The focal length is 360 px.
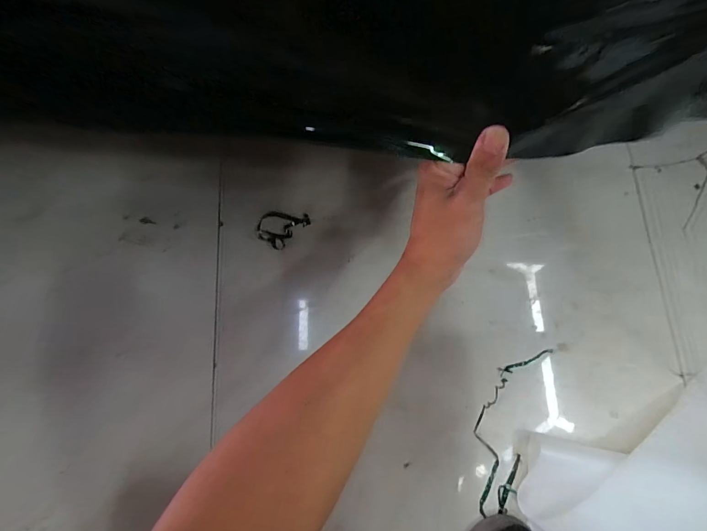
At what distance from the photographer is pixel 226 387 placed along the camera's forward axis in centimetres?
44.5

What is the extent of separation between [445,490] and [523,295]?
264 mm

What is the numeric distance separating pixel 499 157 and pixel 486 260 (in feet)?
0.879

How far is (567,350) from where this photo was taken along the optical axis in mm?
467

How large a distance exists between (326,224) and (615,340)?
1.334 ft

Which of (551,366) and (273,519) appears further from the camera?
(551,366)

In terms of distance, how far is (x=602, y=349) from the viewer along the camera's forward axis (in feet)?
1.515

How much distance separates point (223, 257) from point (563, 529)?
52.6 cm

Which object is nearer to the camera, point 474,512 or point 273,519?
point 273,519

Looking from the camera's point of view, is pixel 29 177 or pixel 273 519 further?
pixel 29 177

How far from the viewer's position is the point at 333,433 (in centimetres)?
21.5

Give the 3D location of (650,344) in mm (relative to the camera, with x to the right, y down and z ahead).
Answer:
(384, 102, 465)

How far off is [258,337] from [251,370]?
0.041 m

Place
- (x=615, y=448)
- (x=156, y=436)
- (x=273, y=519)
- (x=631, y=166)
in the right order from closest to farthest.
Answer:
(x=273, y=519), (x=615, y=448), (x=156, y=436), (x=631, y=166)

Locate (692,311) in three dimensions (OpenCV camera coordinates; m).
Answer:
(0.454, 0.061, 0.483)

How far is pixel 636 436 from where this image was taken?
1.393ft

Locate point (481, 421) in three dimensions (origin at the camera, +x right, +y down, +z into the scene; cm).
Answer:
(16.1, 19.6, 45.2)

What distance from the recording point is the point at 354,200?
0.518 m

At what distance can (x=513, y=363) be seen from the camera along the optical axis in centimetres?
46.7

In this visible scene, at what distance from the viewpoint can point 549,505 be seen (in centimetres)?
42.1

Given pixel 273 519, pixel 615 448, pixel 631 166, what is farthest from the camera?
pixel 631 166

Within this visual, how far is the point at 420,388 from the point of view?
46.0 cm

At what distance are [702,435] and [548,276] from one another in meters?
0.250
